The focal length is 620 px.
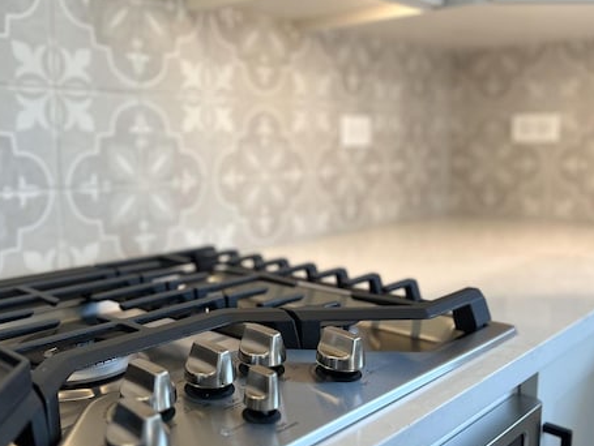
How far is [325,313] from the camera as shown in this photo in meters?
0.67

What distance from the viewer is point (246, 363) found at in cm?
58

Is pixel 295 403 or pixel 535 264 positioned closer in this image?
pixel 295 403

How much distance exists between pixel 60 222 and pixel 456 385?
671 mm

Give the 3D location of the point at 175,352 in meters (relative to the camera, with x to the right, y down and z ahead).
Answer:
(-0.14, 0.15, 0.69)

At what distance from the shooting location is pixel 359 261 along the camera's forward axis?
3.95 feet

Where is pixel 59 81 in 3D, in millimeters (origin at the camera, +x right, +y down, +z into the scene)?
(-378, -226, 958)

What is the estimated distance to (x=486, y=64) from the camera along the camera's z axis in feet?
6.13

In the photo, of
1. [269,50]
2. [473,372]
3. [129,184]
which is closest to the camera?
[473,372]

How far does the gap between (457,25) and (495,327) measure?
2.95 ft

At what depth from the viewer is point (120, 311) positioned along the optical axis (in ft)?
2.58

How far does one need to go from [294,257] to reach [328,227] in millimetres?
299

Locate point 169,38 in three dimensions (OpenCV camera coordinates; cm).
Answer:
(-23, -34, 111)

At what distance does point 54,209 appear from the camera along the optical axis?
974 mm

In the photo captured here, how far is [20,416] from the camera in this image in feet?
1.36

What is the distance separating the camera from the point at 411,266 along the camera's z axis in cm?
117

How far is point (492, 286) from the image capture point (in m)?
1.03

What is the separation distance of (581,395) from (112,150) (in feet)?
2.75

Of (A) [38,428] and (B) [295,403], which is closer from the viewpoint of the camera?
(A) [38,428]

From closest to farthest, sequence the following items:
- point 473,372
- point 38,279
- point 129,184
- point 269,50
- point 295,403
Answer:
point 295,403
point 473,372
point 38,279
point 129,184
point 269,50

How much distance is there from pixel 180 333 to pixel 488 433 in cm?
34

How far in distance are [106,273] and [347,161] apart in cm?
82

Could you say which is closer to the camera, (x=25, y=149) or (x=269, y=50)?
(x=25, y=149)
